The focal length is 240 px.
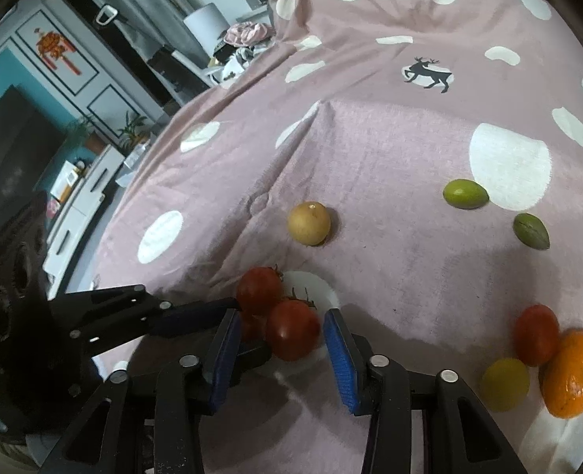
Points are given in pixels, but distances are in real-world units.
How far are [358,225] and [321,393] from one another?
104 millimetres

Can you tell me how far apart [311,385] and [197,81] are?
1423 millimetres

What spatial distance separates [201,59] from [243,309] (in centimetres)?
143.3

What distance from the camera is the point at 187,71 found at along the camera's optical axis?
3.249 feet

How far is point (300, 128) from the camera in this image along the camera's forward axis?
7.47 inches

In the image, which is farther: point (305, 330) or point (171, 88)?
point (171, 88)

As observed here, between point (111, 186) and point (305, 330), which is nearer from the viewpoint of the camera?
point (305, 330)

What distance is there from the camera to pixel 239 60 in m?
0.515

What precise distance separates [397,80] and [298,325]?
0.910ft

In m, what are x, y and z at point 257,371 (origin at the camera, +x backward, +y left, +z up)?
(-0.128, 0.020, -0.080)

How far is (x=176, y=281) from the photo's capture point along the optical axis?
15.1 centimetres

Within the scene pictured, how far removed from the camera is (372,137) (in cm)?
17.4

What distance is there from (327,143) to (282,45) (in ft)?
1.308

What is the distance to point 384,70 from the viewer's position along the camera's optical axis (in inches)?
9.45

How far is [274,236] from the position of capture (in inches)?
6.55

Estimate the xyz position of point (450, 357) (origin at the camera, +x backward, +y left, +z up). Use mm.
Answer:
(-93, -82, -60)

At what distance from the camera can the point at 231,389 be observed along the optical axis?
4.94 inches

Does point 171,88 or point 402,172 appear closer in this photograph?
point 402,172

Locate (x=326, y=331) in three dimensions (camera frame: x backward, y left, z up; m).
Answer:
(-0.110, -0.017, -0.045)

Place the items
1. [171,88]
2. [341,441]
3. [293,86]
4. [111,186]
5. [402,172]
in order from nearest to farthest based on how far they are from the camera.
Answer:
[341,441] < [402,172] < [293,86] < [171,88] < [111,186]

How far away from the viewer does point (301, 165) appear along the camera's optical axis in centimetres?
18.1

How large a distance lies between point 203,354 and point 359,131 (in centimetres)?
18.6

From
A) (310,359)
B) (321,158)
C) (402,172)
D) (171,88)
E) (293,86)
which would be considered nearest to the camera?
(310,359)
